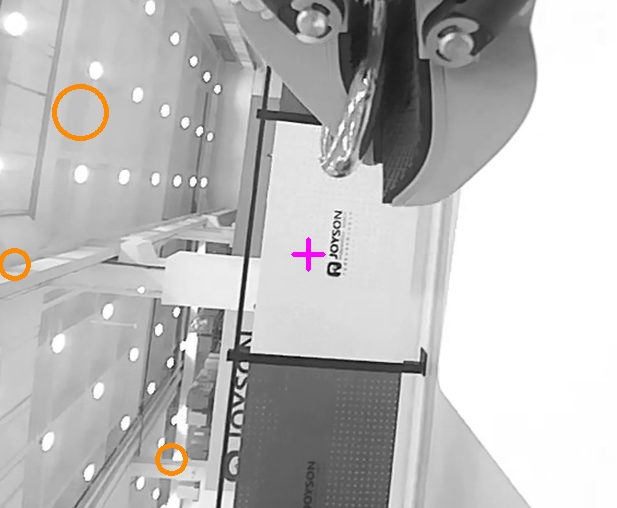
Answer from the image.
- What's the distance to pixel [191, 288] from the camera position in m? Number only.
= 5.32
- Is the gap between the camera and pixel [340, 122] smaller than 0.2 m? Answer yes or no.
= Yes
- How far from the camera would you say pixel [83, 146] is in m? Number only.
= 5.35
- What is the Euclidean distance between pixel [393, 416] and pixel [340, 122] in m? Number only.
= 3.31
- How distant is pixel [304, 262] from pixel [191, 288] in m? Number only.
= 2.46
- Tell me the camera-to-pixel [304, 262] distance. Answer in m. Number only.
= 3.13
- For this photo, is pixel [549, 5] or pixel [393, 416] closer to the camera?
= pixel [549, 5]
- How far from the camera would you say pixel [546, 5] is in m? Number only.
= 0.46
